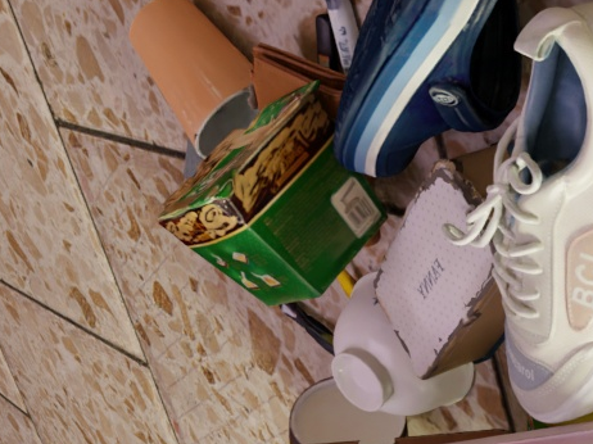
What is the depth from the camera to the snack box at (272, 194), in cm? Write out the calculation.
Opposite edges: (316, 83), (176, 237)
True span across the line of sight ~ 13.8 cm
Span in the image = sqrt((316 - 176)**2 + (237 - 83)**2) = 208 px
Focal length ~ 1180 px
Depth = focal length * true span / span in the image = 1180 * 13.8 / 208 = 78.3 cm
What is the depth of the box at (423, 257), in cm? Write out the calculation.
Opposite edges: (440, 160), (450, 370)
True span across the line of sight ~ 13.5 cm
Span in the image = sqrt((450 - 440)**2 + (370 - 160)**2) = 210 px
Depth = focal length * true span / span in the image = 1180 * 13.5 / 210 = 75.9 cm
